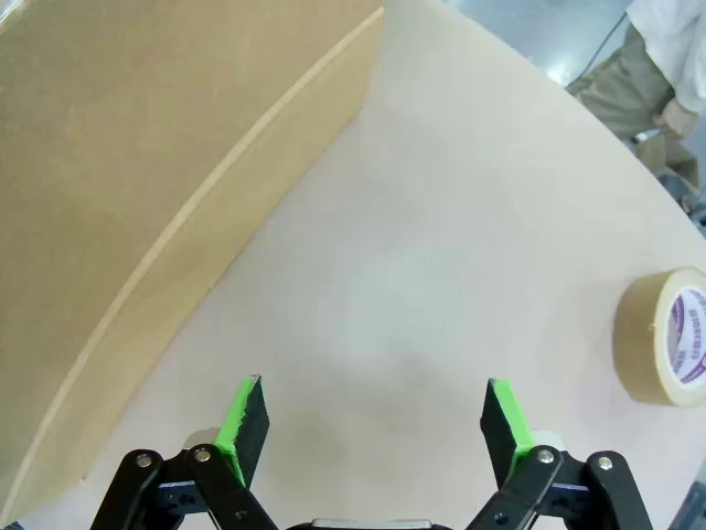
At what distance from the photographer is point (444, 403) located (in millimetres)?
249

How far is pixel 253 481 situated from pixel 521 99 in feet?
1.155

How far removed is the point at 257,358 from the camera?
0.790ft

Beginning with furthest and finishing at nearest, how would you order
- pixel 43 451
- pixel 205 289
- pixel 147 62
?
1. pixel 205 289
2. pixel 43 451
3. pixel 147 62

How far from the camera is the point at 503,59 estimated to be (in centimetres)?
30.2

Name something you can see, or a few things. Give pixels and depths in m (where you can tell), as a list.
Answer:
- box wall [134, 166]: 0.096 m
- brown tape roll [667, 337]

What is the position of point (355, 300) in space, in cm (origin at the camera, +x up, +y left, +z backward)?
(-1.6, 0.0, -25.4)

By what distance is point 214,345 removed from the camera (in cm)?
23.9

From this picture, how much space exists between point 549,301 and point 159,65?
27.7 cm

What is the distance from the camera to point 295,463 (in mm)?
232

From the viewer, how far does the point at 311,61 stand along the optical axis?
0.149 meters

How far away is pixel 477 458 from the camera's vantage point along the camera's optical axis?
24.5 cm

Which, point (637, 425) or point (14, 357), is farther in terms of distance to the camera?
point (637, 425)

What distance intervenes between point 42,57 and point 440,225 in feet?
0.816

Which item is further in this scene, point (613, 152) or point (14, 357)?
point (613, 152)

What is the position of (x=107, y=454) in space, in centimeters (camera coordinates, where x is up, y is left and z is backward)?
(-12.2, 16.9, -21.6)

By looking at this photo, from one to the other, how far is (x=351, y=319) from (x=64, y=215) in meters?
0.189

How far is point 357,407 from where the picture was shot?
0.797 feet
